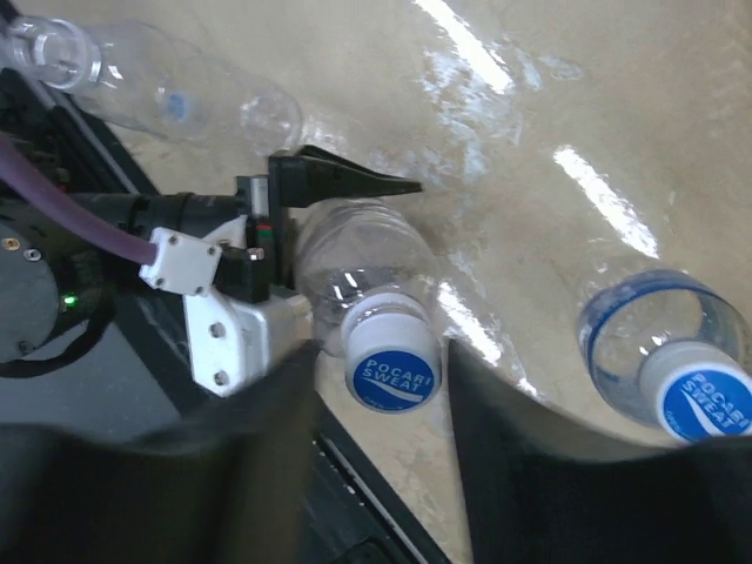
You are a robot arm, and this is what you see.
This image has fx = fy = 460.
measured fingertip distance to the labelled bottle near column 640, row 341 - 10.7 cm.
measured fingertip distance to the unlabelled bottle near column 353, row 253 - 4.8 cm.
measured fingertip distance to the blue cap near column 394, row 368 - 1.3 cm.
